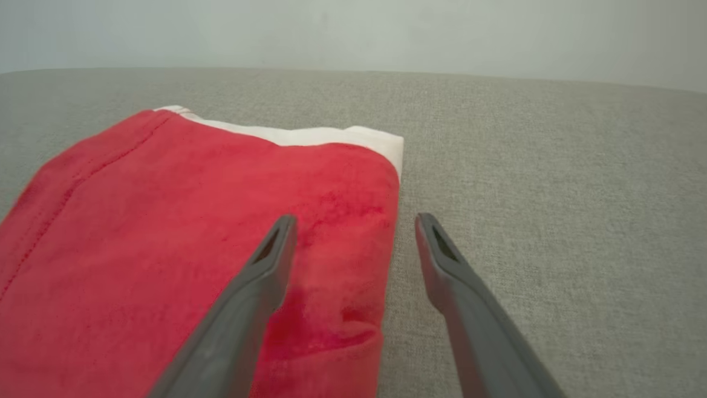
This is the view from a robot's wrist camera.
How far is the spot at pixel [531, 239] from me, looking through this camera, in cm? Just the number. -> 15.6
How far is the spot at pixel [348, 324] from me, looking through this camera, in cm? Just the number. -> 10.2
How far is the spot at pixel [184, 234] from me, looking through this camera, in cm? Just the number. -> 12.5
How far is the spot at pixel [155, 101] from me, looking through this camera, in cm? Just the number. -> 28.1
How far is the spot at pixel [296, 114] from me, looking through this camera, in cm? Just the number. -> 24.5
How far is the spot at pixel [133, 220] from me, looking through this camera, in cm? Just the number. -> 13.1
